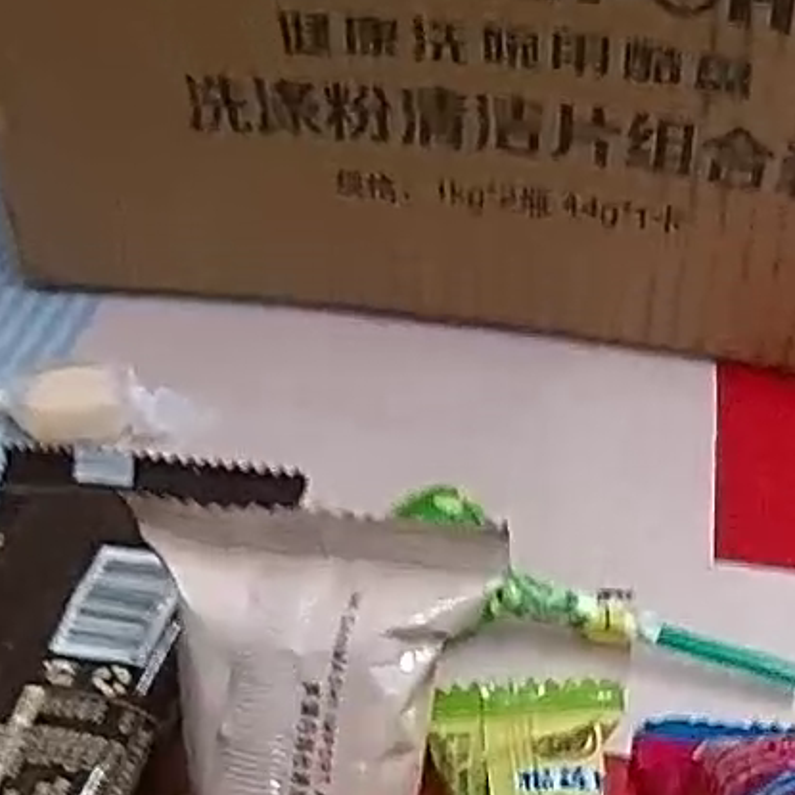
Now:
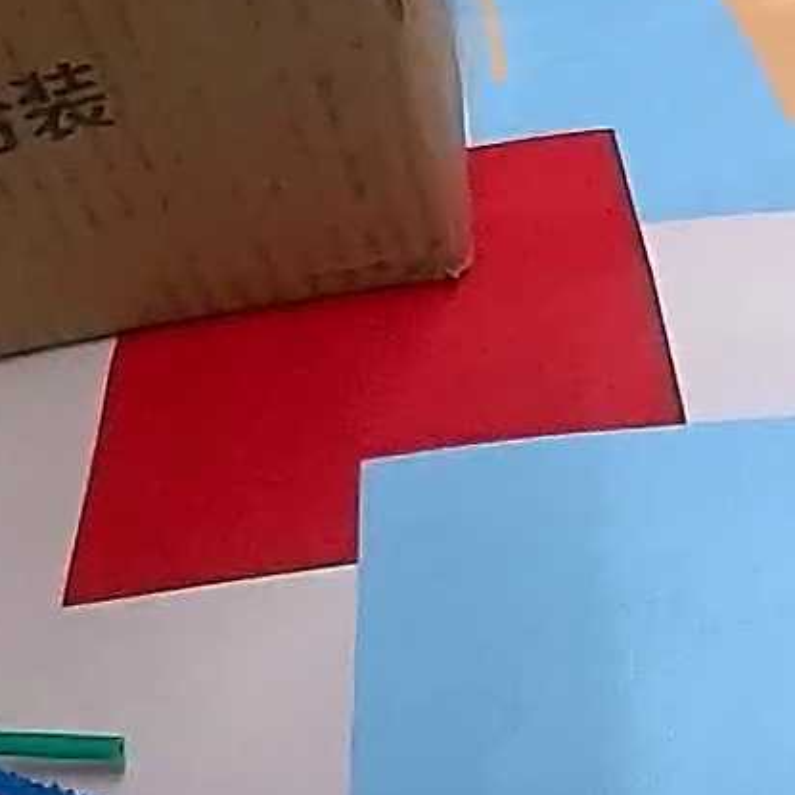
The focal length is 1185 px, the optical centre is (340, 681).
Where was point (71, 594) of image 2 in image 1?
[720, 552]
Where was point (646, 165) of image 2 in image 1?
out of view
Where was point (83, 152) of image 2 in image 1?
out of view
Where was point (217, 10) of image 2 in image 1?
out of view
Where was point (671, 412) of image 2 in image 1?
out of view
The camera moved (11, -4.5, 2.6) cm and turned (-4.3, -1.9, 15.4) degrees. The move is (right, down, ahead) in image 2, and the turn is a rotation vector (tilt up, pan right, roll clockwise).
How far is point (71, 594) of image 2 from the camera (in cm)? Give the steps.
In image 1: (720, 552)
Lens distortion: too large to triangulate
Depth: about 18.3 cm
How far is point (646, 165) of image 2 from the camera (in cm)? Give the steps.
In image 1: out of view, so can't triangulate
Depth: about 20.8 cm
